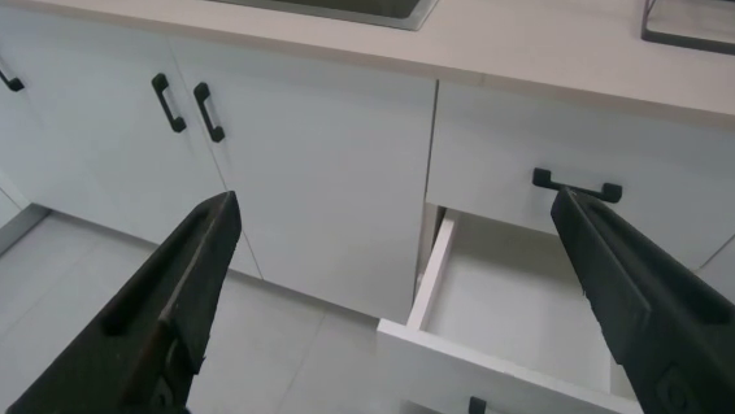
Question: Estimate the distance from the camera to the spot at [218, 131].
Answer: About 675 millimeters.

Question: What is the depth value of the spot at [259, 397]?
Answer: About 967 millimeters.

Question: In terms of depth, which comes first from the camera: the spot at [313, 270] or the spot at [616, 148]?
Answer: The spot at [616, 148].

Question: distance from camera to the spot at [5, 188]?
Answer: About 1147 millimeters.

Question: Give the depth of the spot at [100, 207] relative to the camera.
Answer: About 1059 millimeters.

